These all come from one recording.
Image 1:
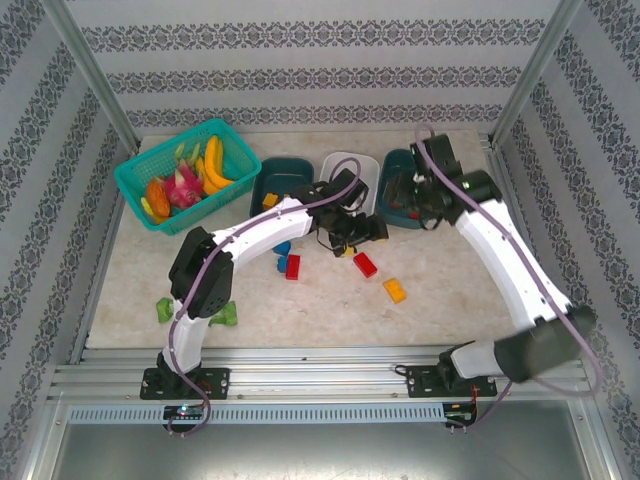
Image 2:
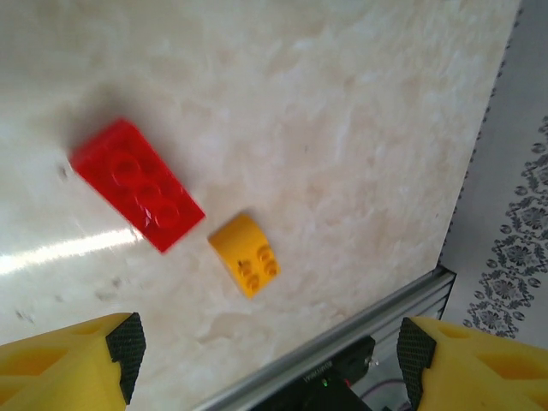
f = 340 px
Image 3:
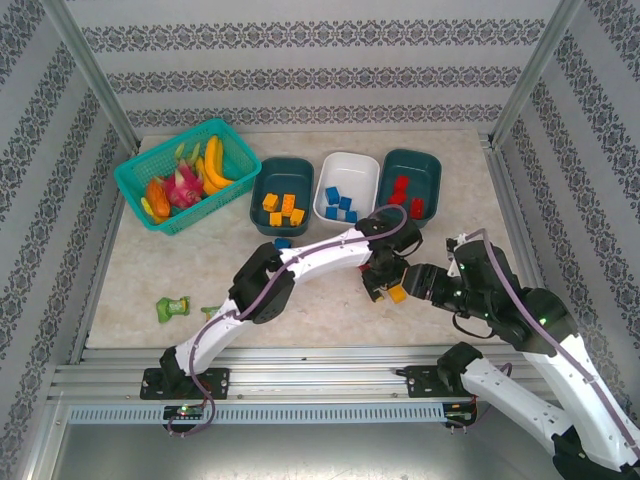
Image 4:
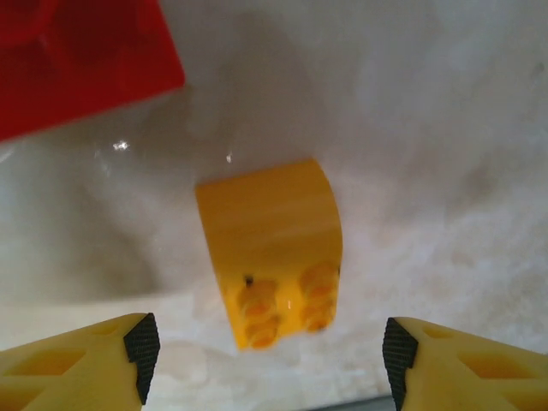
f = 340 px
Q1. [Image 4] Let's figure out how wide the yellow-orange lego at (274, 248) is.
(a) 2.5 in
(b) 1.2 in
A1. b

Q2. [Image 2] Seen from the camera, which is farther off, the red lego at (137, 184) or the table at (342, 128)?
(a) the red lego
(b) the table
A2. b

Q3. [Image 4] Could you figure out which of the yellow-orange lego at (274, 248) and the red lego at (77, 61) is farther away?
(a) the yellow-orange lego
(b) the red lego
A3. a

